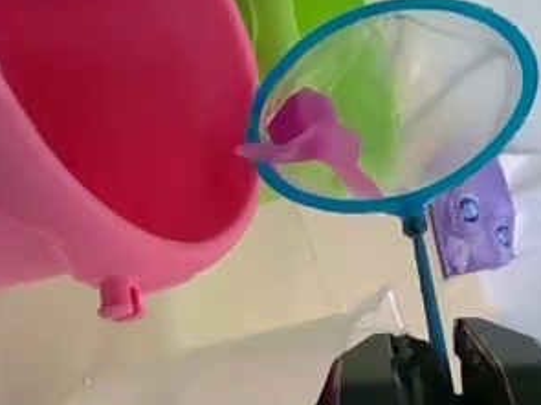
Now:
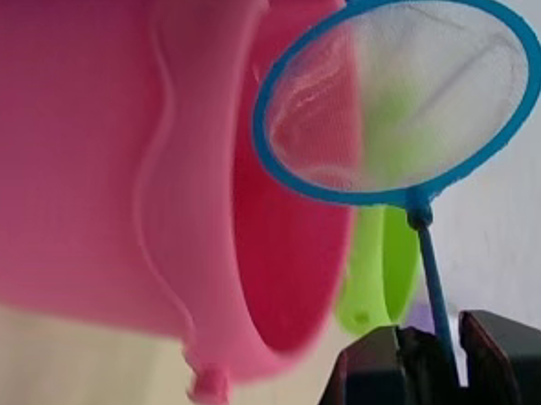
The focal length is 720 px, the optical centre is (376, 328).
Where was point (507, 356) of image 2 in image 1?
on the gripper
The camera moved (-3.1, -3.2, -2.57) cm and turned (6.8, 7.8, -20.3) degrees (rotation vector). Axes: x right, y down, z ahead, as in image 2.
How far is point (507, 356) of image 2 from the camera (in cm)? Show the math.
Same point in image 1: it moves with the camera, so can't triangulate
Depth ≈ 7.0 cm
